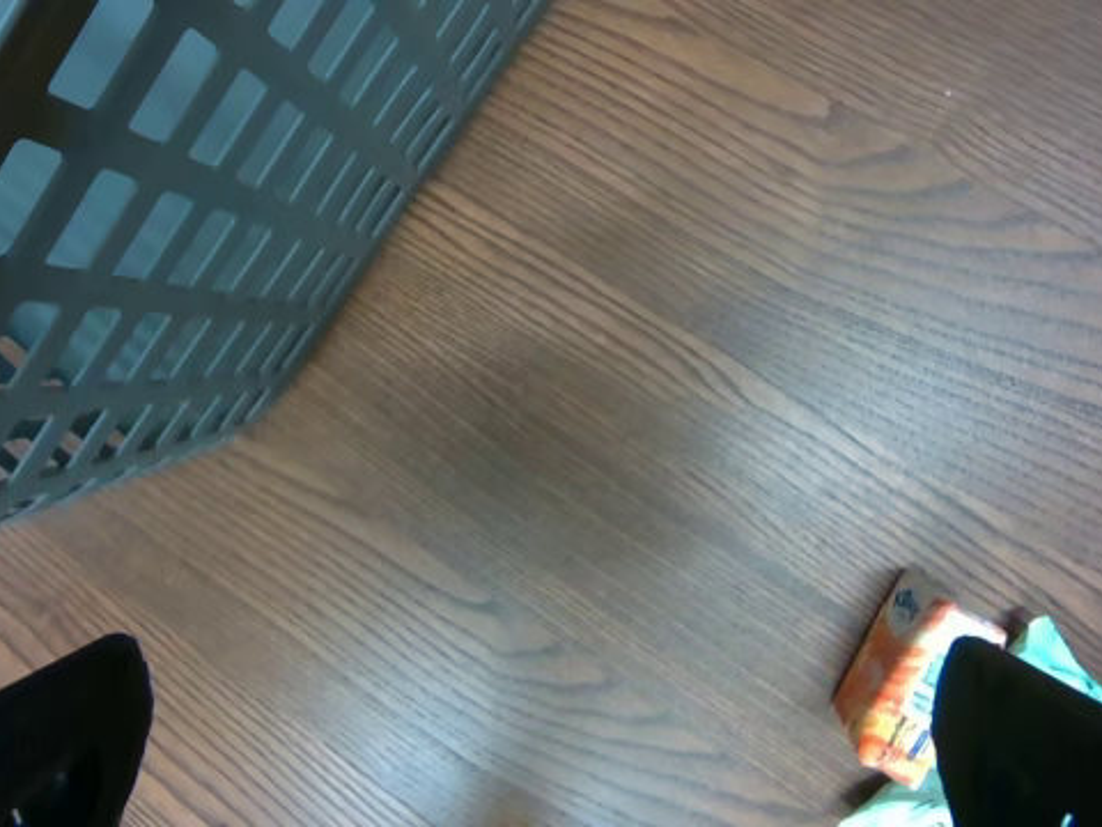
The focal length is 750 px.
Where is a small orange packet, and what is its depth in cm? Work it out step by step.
Position in the image: (887, 688)
Edge pixels: (865, 763), (954, 604)
Size in pixels = √((954 − 865)² + (763 − 604)²) = 182 px
True size ≈ 7.3 cm
Distance = focal length × true size ÷ size in pixels = 750 × 7.3 ÷ 182 = 30.1 cm
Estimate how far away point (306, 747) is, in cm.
39.6
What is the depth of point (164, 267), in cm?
20.6
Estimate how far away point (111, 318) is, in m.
0.217
